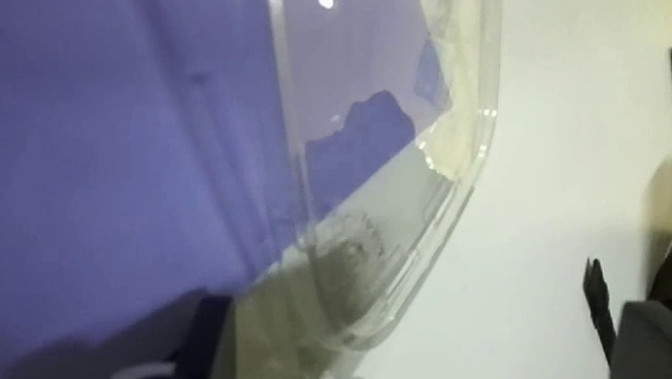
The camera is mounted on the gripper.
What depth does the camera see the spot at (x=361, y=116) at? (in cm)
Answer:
22.5 cm.
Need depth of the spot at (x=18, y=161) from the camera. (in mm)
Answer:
121 mm.
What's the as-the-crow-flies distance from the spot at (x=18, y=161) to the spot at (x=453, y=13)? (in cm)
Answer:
21.6 cm.
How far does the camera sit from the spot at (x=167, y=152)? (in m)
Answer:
0.152 m.
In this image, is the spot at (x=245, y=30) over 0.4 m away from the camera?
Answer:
No.
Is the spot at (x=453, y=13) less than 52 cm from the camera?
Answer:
Yes.
